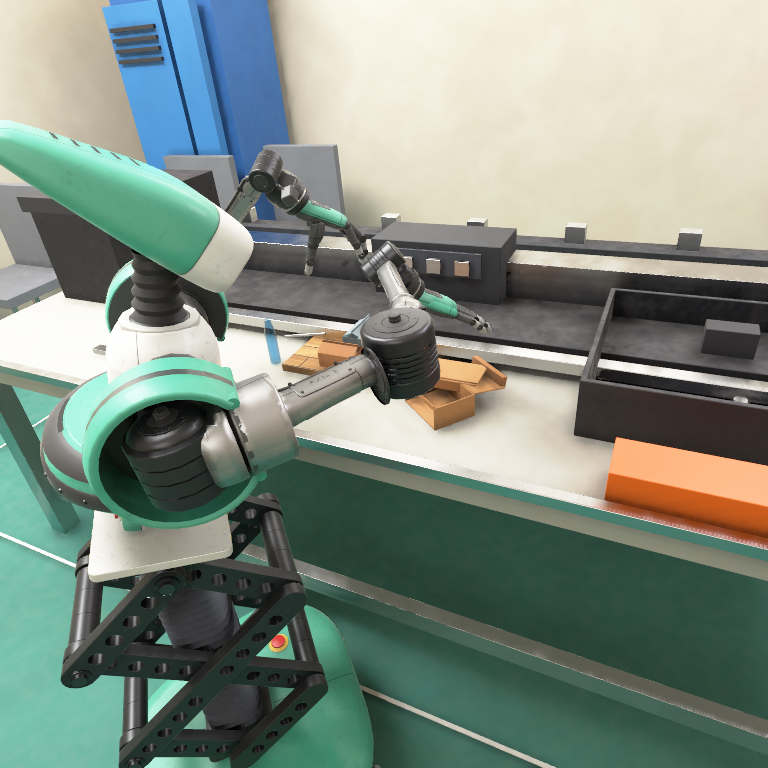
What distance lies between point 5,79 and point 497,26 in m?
2.76

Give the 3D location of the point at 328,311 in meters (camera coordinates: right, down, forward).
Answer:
(-0.154, -0.202, 1.594)

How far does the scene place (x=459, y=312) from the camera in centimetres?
108.4

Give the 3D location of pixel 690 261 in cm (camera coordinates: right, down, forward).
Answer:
(81.1, -32.4, 151.8)

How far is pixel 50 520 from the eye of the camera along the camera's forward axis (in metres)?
2.12

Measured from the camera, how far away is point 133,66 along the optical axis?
319.3 cm

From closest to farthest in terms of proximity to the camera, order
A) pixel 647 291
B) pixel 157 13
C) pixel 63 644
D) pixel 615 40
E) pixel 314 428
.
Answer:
1. pixel 314 428
2. pixel 647 291
3. pixel 63 644
4. pixel 615 40
5. pixel 157 13

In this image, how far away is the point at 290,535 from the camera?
2.03 metres

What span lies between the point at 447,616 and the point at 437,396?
0.59 meters

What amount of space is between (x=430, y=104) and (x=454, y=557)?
260.1 centimetres

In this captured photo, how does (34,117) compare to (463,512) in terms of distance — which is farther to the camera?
(34,117)

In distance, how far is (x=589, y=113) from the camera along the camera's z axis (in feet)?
9.79

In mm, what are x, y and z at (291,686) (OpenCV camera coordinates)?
(-176, 576, 1092)

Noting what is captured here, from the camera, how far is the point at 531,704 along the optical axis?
146.9cm

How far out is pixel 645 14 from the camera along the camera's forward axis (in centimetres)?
268.0

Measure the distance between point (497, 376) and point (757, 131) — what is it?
2.44 m

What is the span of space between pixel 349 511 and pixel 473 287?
993 mm

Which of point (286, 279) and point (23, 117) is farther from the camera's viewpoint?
point (23, 117)

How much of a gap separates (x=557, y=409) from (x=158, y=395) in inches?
34.66

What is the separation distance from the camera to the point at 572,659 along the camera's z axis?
1.33 meters

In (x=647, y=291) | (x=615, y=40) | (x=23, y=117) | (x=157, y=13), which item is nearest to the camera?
(x=647, y=291)

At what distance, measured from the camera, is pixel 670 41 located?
269.2 cm

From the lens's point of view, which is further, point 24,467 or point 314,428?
point 24,467
